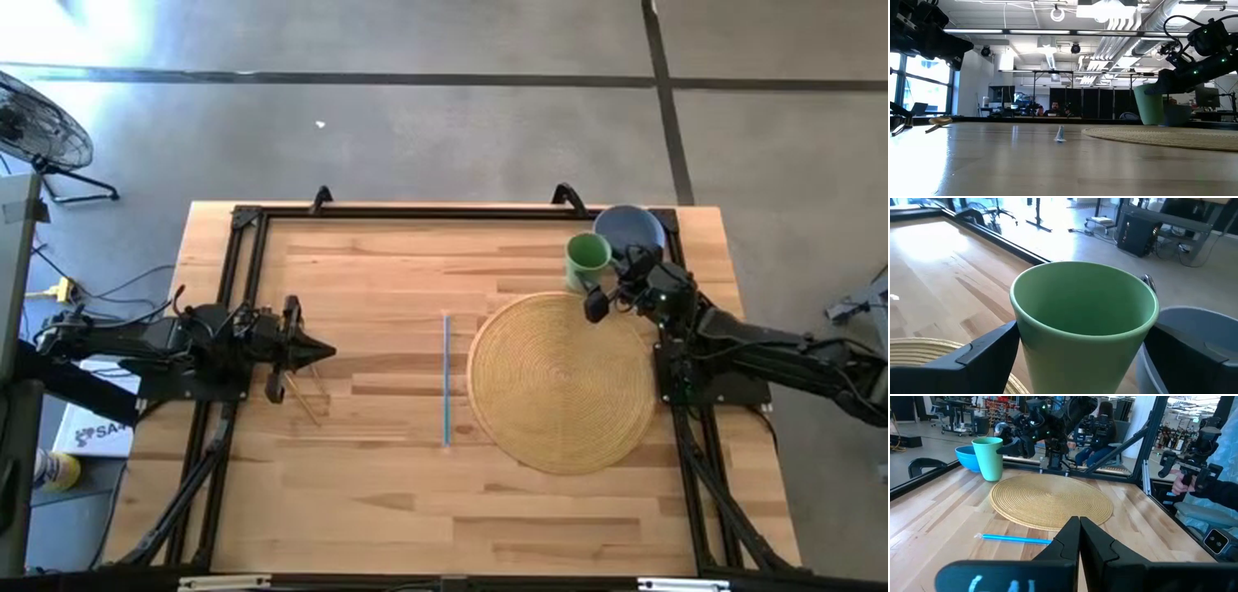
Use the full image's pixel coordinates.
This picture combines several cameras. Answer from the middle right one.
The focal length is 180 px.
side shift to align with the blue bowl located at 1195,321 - 0.13 metres right
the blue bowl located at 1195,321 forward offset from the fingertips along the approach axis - 0.08 metres
